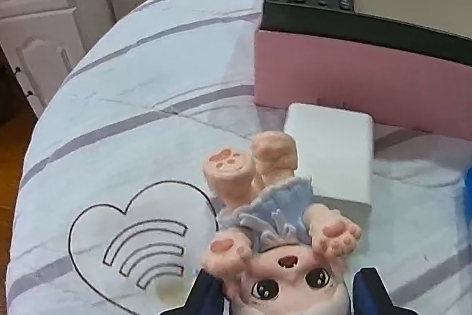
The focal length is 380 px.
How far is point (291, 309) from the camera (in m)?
0.102
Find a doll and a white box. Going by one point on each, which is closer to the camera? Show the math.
Doll: pixel (278, 246), depth ≈ 11.1 cm
White box: pixel (336, 147), depth ≈ 15.3 cm
Compare the depths: 11.1 < 15.3
Answer: doll
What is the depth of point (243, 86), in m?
0.194
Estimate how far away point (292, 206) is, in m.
0.117
